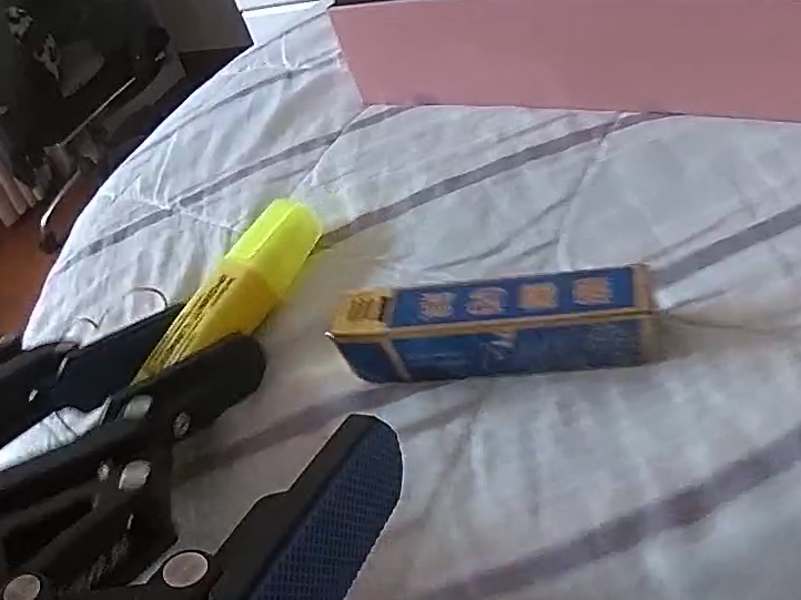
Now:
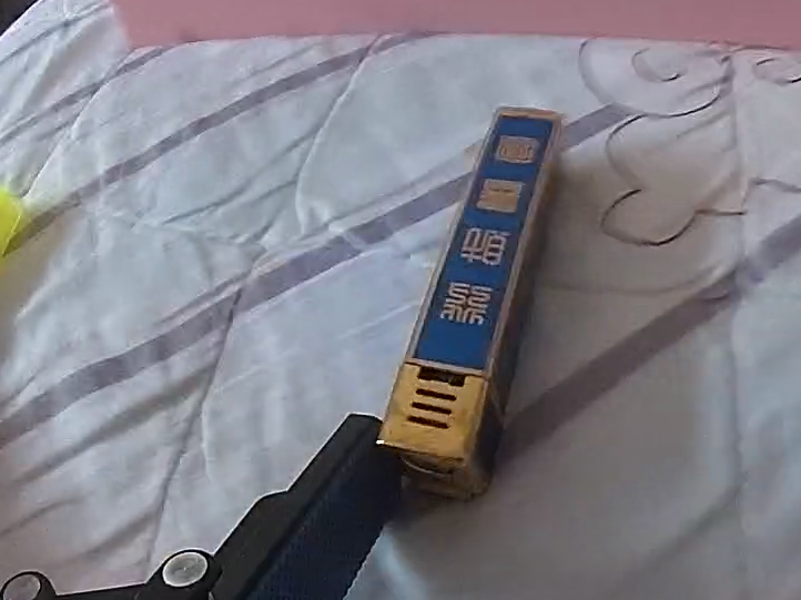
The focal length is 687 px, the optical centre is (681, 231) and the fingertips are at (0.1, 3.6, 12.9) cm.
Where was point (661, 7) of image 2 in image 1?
out of view
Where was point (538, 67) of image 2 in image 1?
[769, 150]
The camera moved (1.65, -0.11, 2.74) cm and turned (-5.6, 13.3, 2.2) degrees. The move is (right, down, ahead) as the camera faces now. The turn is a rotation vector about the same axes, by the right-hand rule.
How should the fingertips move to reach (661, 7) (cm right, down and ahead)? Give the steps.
Match in image 1: out of view, so can't triangulate
Depth ≈ 18.2 cm
Right of the camera ≈ -0.5 cm
Down from the camera ≈ -6.2 cm
Offset = (right, down, depth) - fingertips = (-0.5, -6.2, 18.2) - (0.1, 3.6, 12.9) = (-0.6, -9.8, 5.3) cm
Between the fingers? no
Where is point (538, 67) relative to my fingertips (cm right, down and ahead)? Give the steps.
Match in image 1: (769, 150)
Lens distortion: too large to triangulate
Depth ≈ 18.0 cm
Right of the camera ≈ -3.9 cm
Down from the camera ≈ -4.5 cm
Offset = (right, down, depth) - fingertips = (-3.9, -4.5, 18.0) - (0.1, 3.6, 12.9) = (-4.0, -8.1, 5.1) cm
Between the fingers? no
